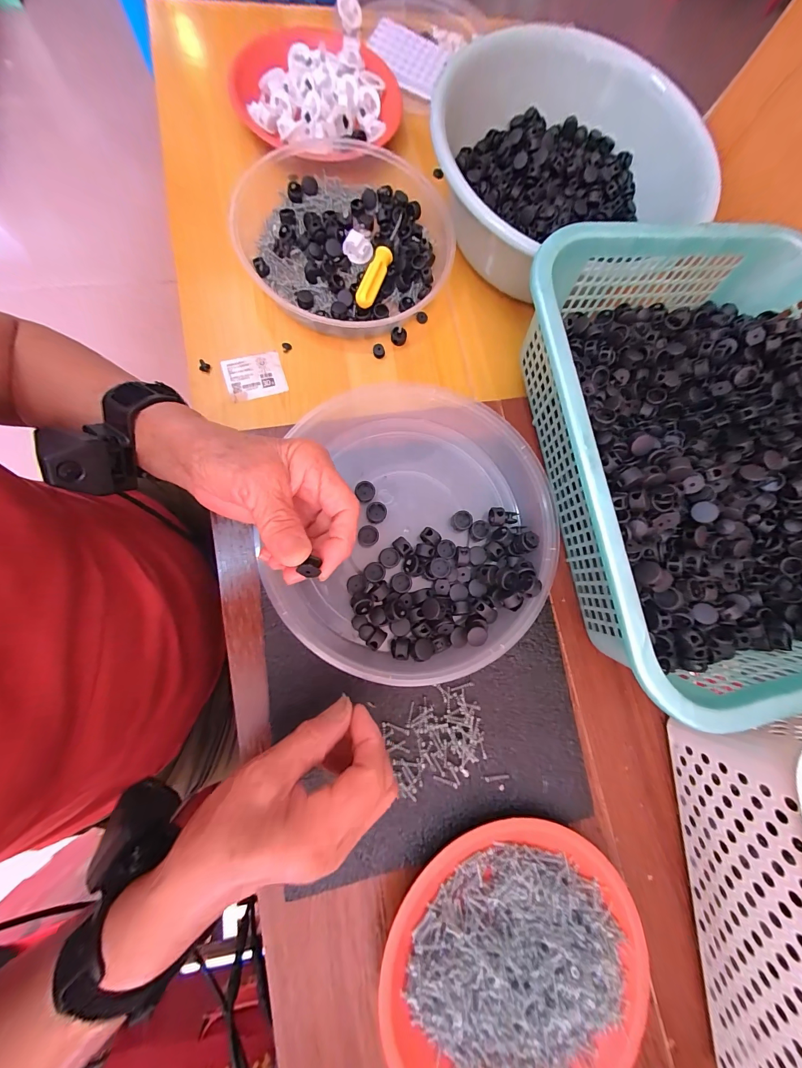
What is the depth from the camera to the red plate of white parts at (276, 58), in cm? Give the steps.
Opposite edges: (228, 87), (399, 87)
Actual size parallel to the image plane ≈ 20.2 cm
Size in the image = 399 − 228 = 171 px
Focal length ≈ 350 px
Depth = focal length × actual size / size in the image = 350 × 20.2 / 171 = 41.3 cm
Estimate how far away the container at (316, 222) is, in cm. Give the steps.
Opposite edges: (232, 243), (455, 243)
Actual size parallel to the image plane ≈ 24.3 cm
Size in the image = 455 − 232 = 223 px
Depth = focal length × actual size / size in the image = 350 × 24.3 / 223 = 38.1 cm
